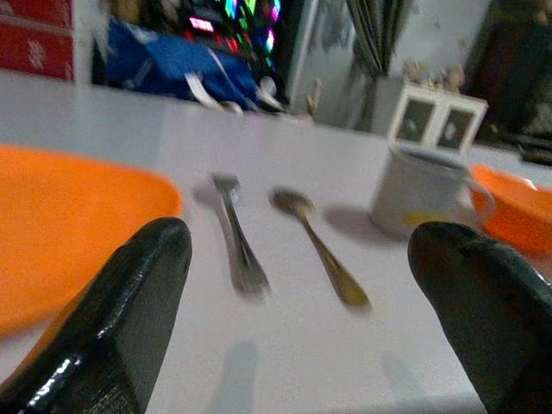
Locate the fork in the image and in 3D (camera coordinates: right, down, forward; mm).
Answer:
[238,245], at (-29, 32, 257)

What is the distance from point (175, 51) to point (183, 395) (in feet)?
2.594

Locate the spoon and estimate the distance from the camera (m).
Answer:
(319, 241), 0.296 m

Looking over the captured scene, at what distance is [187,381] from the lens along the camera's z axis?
6.10 inches

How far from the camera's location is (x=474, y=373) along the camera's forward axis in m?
0.078

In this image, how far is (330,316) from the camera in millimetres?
214

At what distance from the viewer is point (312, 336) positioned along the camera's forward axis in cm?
19.6

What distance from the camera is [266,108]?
0.907 m

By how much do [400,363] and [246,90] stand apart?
83.1 centimetres

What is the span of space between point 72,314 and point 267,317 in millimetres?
152

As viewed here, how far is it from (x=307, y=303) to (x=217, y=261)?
67mm

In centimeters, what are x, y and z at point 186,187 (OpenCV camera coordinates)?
(-8.8, -1.4, 33.8)

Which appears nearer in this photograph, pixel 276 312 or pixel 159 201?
pixel 276 312

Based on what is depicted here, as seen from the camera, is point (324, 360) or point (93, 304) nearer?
point (93, 304)

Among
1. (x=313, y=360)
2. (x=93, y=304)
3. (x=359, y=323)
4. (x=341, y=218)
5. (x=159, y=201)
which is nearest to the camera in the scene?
(x=93, y=304)

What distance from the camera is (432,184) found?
0.304 metres

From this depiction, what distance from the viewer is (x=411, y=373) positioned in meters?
0.187

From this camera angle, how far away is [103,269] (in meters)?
0.071

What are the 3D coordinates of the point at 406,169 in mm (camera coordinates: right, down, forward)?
(118, -29, 319)
